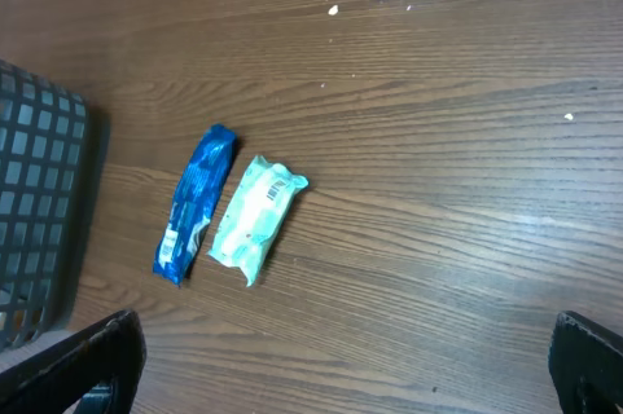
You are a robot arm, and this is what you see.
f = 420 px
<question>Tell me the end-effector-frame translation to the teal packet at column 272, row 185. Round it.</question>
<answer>3in left, then 5in down, then 13in forward</answer>
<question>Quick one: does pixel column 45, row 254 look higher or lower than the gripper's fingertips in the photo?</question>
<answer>Higher</answer>
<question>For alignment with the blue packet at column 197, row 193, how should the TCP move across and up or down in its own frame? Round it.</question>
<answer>7in left, then 6in down</answer>
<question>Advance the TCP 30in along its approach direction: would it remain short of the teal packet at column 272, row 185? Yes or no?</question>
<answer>No</answer>
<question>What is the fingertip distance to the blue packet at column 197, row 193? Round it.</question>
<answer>17in</answer>
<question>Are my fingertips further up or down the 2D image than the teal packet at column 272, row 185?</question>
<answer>Down</answer>
